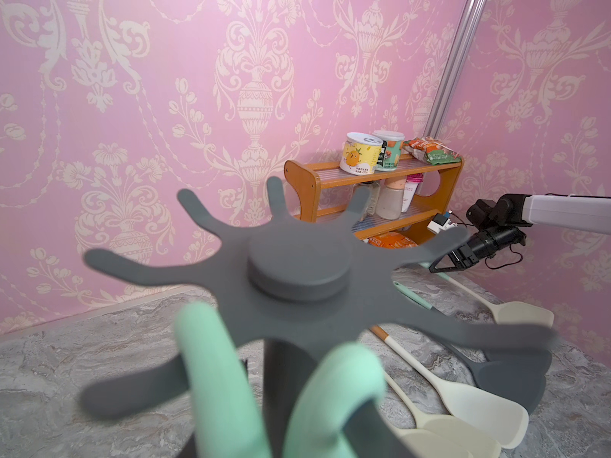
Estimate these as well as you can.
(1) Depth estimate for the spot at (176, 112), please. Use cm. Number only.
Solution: 46.2
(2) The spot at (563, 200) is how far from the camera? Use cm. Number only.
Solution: 51.1
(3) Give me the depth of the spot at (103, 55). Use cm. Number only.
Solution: 37.5
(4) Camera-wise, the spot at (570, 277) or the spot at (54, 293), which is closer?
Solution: spot at (54, 293)
